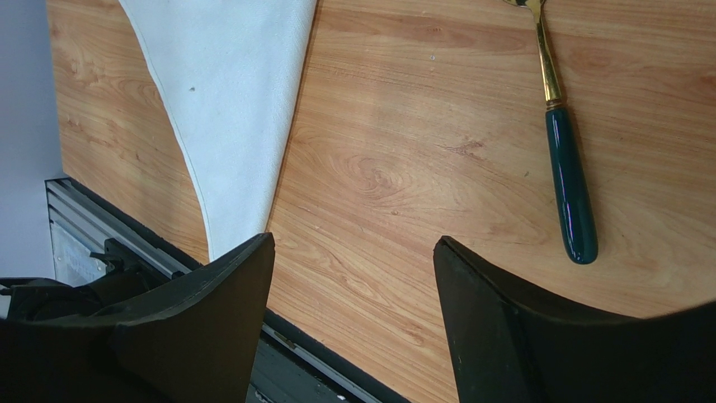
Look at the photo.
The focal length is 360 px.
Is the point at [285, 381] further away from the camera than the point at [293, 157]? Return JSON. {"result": true}
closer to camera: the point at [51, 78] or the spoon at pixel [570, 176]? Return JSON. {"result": "spoon at pixel [570, 176]"}
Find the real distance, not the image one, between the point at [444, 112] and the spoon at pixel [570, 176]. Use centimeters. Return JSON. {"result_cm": 8.0}
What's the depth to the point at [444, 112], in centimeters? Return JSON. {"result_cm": 22.5}
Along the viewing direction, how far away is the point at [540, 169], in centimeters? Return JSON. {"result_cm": 20.3}
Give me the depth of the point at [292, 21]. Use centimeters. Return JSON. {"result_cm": 27.2}
